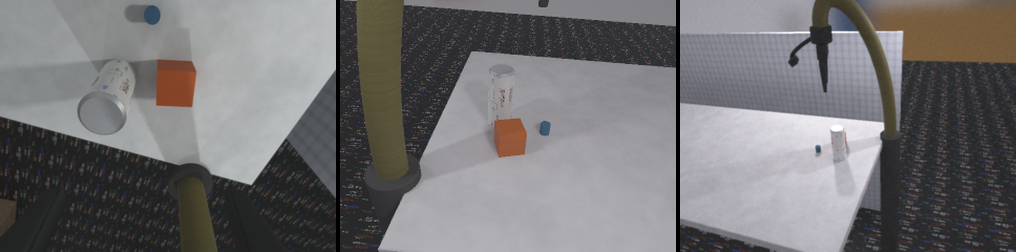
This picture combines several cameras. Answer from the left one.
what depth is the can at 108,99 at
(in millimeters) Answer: ~249 mm
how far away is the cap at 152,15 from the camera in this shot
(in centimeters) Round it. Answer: ~31 cm
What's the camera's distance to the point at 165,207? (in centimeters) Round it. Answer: ~182 cm
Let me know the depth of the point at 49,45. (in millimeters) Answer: ~349 mm
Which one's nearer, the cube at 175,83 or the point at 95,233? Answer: the cube at 175,83
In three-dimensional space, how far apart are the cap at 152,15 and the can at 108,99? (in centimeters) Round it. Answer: ~14 cm
